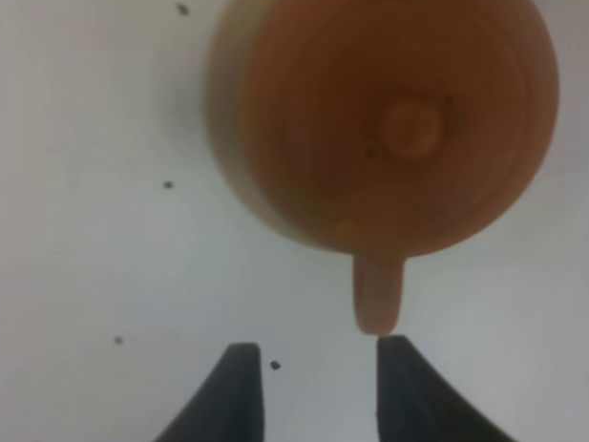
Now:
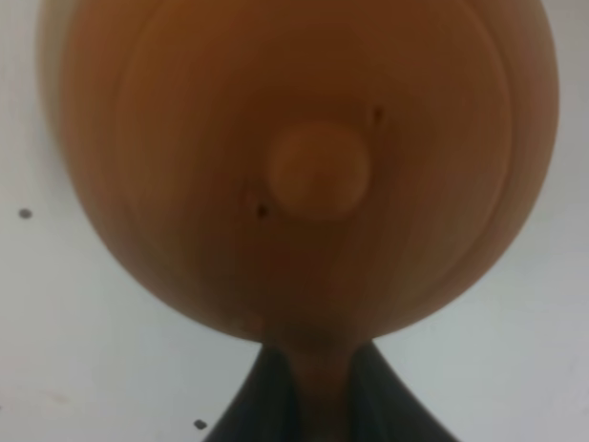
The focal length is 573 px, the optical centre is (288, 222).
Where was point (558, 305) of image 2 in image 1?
[568, 284]
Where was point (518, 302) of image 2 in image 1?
[536, 279]
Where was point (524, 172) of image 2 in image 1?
[541, 175]
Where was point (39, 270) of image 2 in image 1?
[175, 230]
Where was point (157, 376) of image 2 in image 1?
[251, 321]
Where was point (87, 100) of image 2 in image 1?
[227, 105]
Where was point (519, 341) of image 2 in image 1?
[536, 312]
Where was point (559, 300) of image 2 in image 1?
[568, 279]
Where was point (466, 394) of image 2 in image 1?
[492, 355]
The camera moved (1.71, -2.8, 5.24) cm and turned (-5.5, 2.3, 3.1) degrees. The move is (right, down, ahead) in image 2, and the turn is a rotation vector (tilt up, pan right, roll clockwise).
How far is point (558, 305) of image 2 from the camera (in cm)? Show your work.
In image 1: (568, 284)
Lens distortion: small
With the camera's turn undone = (568, 284) rotated by (5.5, -2.3, -3.1) degrees = (540, 214)
Disparity in y = 214 - 305 = -91 px
Pixels from centre = 214 - 222 = -8 px
Depth = (focal length * move down - pixels from centre * move ahead) / disparity = (573 * (-2.8) - (-8) * 5.24) / (-91) = (-1604.4 - (-41.92)) / (-91) = -1562.48 / (-91) = 17.2 cm
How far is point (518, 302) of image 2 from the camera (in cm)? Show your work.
In image 1: (536, 279)
Lens distortion: small
With the camera's turn undone = (536, 279) rotated by (5.5, -2.3, -3.1) degrees = (509, 211)
Disparity in y = 211 - 302 = -91 px
Pixels from centre = 211 - 222 = -11 px
Depth = (focal length * move down - pixels from centre * move ahead) / disparity = (573 * (-2.8) - (-11) * 5.24) / (-91) = (-1604.4 - (-57.64)) / (-91) = -1546.76 / (-91) = 17.0 cm
